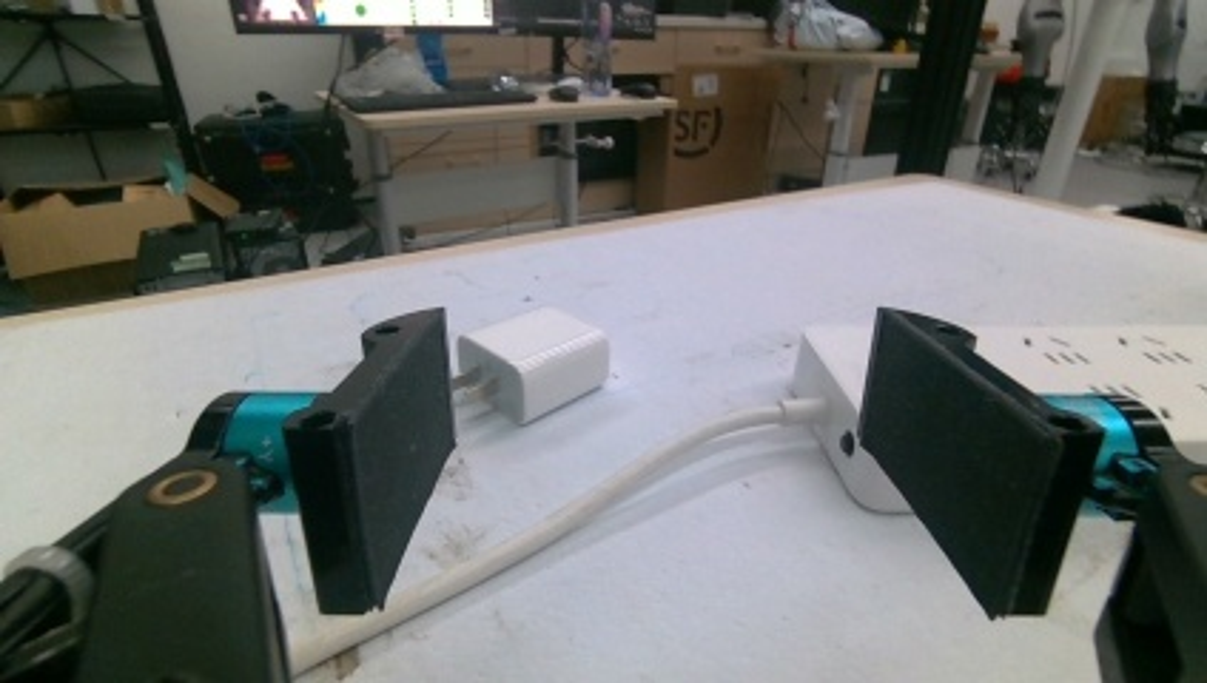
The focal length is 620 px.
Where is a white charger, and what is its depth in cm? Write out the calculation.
Location: (536, 359)
Edges: (483, 383), (606, 339)
Apparent size = √((606 − 483)² + (383 − 339)²) = 131 px
Real size ≈ 5.5 cm
Depth = focal length × real size ÷ apparent size = 620 × 5.5 ÷ 131 = 26.0 cm
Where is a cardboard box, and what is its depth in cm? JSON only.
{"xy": [710, 135], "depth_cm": 263.9}
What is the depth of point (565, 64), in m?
1.934
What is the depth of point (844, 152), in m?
2.257
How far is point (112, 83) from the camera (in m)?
2.352
